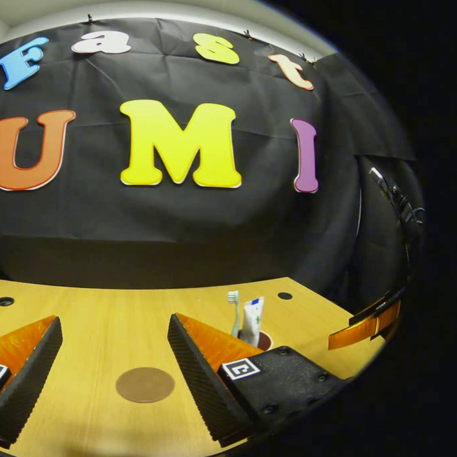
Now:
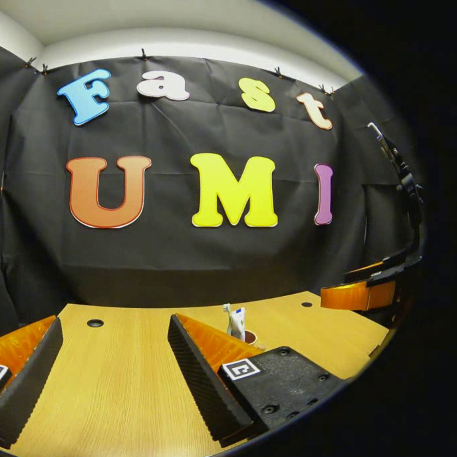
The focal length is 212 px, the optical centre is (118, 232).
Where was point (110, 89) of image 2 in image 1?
[46, 52]
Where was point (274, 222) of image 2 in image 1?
[236, 182]
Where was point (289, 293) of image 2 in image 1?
[262, 278]
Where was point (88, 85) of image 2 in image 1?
[24, 52]
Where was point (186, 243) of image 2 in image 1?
[114, 205]
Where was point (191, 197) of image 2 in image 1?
[121, 150]
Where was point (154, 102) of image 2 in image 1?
[88, 57]
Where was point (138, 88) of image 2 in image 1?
[73, 47]
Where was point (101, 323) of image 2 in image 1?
[12, 302]
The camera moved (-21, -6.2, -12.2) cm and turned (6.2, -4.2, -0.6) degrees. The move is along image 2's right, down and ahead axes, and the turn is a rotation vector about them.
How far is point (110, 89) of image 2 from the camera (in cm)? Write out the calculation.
Same point in image 1: (46, 52)
Lens distortion: too large to triangulate
Estimated depth ≈ 75.2 cm
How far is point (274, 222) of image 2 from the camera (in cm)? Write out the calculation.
Same point in image 1: (236, 182)
Lens distortion: too large to triangulate
Estimated depth ≈ 65.6 cm
